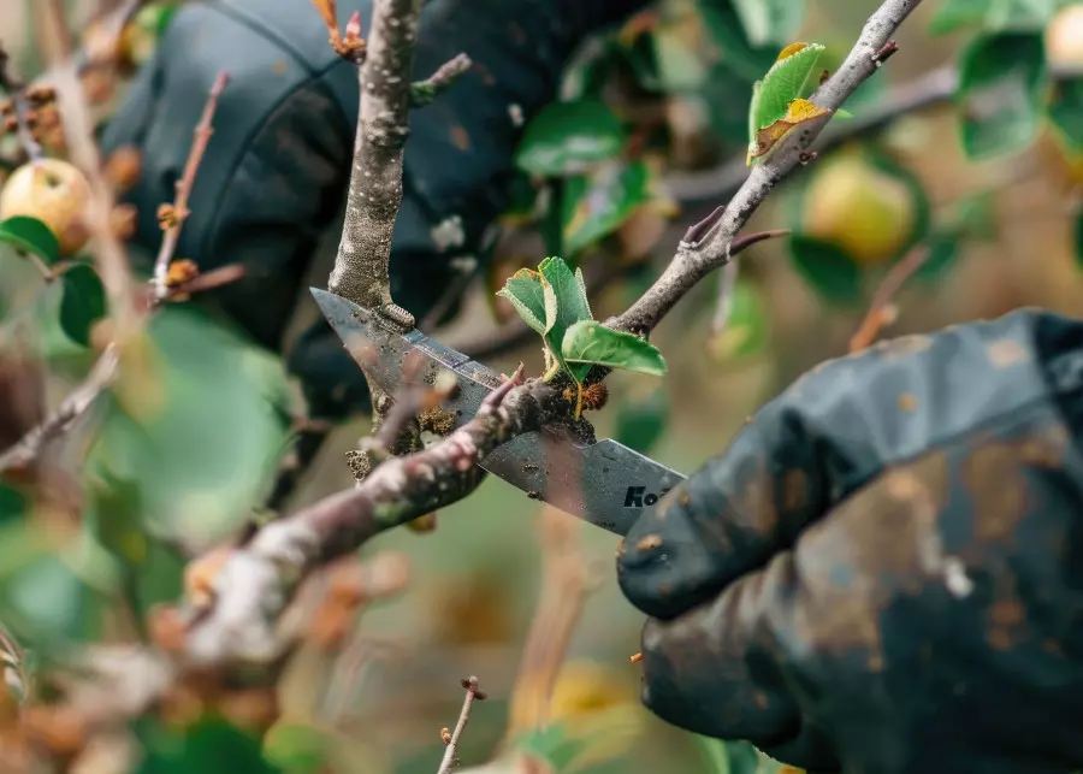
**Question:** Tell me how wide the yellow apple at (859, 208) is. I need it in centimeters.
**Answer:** Approximately 3.8 cm.

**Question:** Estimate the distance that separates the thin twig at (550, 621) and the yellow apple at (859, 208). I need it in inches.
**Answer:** Approximately 6.6 in.

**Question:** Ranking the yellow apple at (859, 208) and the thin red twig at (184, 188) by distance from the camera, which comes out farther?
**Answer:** The yellow apple.

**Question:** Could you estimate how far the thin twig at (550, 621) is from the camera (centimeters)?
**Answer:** Approximately 51.3 cm.

